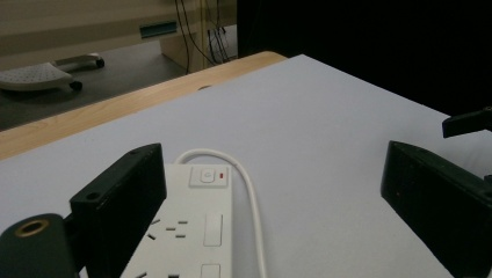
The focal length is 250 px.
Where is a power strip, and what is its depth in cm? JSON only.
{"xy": [183, 250], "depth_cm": 19.6}
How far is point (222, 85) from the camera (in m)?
0.452
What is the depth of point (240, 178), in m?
0.288
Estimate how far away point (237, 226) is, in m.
0.242
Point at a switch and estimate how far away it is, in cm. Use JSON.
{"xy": [212, 240], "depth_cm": 20.4}
